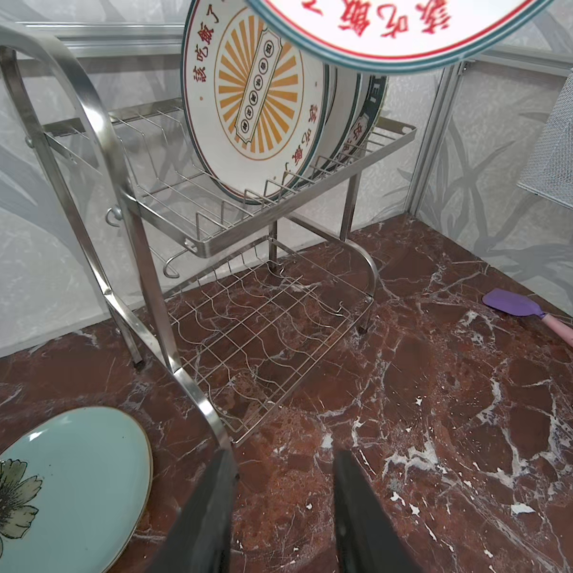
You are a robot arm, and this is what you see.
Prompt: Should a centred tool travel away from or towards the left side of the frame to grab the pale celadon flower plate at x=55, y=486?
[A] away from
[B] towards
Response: [B]

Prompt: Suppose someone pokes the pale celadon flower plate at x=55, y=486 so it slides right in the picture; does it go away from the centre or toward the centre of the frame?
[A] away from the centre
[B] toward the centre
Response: [B]

